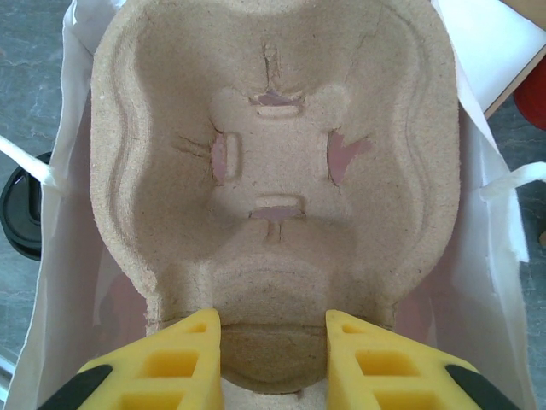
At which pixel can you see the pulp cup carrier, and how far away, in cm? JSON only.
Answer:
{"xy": [273, 111], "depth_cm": 13.0}

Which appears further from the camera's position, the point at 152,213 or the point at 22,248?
the point at 22,248

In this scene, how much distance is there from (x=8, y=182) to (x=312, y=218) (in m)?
0.264

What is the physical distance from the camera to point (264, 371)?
88 mm

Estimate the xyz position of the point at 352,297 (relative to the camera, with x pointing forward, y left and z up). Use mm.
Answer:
(94, -22, -27)

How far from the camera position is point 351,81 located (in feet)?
0.383

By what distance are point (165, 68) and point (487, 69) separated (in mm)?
375

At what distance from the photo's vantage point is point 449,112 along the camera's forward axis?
0.295 feet

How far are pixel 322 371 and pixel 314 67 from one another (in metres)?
0.097

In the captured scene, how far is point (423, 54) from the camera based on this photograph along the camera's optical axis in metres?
0.091

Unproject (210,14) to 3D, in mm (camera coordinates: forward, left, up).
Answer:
(104, 21, 59)

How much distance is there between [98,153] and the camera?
96mm

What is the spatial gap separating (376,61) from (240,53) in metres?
0.046

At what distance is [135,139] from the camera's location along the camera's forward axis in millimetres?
98

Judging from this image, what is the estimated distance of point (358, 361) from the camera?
69 millimetres

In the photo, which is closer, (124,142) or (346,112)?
(124,142)

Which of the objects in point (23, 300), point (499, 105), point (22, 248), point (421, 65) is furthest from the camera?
point (499, 105)

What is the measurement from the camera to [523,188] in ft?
1.134
